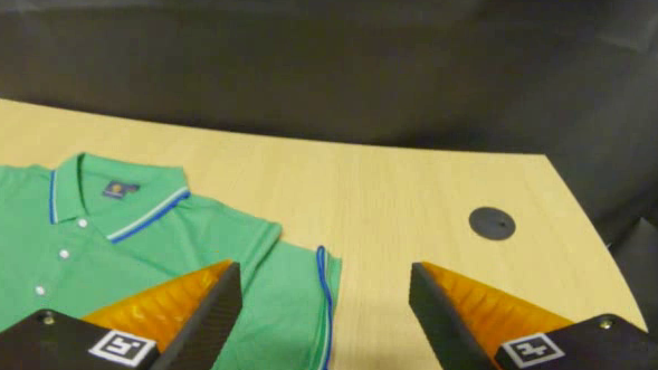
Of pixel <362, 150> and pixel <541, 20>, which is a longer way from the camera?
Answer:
Pixel <362, 150>
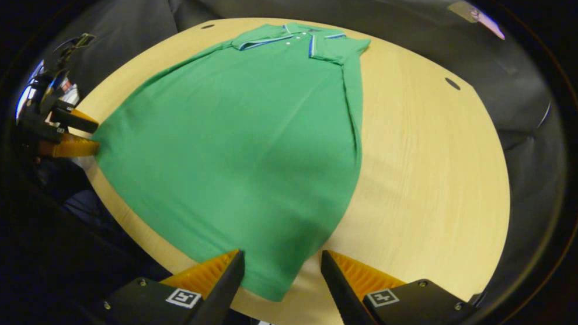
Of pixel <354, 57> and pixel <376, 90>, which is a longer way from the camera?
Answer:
Pixel <354, 57>
